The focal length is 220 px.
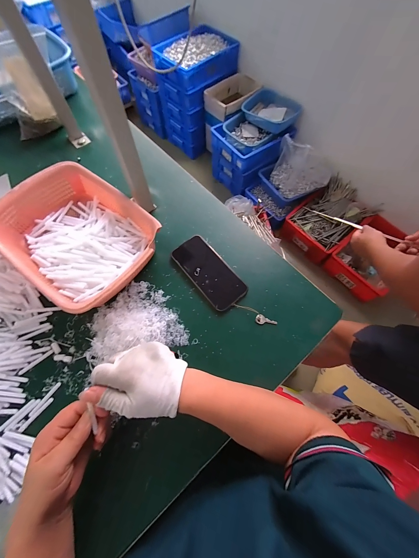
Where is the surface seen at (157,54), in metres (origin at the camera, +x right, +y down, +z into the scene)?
(-0.262, -1.124, 1.118)

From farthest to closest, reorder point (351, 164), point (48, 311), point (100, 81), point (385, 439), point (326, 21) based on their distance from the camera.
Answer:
point (326, 21), point (351, 164), point (385, 439), point (48, 311), point (100, 81)

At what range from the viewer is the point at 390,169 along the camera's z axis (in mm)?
1077

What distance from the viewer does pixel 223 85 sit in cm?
127.6

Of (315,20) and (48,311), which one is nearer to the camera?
(48,311)

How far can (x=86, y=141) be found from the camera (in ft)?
1.919

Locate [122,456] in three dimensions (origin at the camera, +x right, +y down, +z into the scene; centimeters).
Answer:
(-12.9, 26.2, 33.0)

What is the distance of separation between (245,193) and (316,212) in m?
0.401

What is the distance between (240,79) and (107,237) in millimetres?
1438

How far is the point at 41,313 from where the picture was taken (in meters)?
0.409

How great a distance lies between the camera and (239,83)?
4.299 ft

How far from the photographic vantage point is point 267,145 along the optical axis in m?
1.192

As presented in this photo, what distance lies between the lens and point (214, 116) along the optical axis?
1.286m

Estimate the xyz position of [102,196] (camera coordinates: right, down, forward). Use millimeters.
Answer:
(-232, -178, 484)

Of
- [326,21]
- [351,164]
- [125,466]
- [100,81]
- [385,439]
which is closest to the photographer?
[100,81]

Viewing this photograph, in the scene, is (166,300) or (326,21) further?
(326,21)

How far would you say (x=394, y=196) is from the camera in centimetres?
109.4

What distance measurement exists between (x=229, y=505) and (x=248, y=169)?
4.307 ft

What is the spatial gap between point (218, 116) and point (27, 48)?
3.371ft

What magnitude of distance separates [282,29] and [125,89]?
117.3 cm

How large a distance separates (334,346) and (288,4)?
216.9 cm

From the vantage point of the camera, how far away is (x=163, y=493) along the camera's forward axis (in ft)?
1.034

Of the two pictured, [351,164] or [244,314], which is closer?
[244,314]
